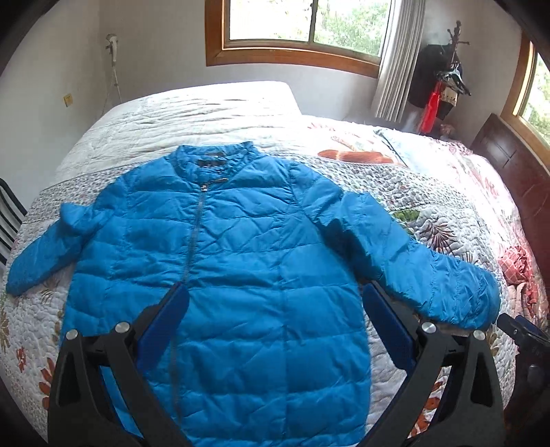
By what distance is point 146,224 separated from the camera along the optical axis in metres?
0.303

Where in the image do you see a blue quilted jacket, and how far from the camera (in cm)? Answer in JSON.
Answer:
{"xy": [241, 268], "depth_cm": 26.3}

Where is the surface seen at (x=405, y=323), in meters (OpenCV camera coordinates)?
(0.055, 0.041, 0.070)

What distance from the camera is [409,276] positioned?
28.0 centimetres

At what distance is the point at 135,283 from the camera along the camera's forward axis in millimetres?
236

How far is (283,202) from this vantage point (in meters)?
0.345

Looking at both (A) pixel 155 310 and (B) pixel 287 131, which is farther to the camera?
(B) pixel 287 131

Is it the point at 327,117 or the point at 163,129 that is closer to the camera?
the point at 163,129

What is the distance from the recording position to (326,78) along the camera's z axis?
54.95 inches

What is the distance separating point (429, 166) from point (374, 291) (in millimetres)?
1309

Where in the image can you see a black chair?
(9, 213)

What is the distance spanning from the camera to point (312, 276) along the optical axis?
0.261 m

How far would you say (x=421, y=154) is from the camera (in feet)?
3.451

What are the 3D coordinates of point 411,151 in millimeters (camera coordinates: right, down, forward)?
(854, -472, 1073)

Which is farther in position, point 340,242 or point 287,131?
point 287,131

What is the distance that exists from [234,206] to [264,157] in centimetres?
13.5

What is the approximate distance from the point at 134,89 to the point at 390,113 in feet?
7.323

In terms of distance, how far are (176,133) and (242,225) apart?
1.329 ft

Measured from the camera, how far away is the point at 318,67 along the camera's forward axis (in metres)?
1.323
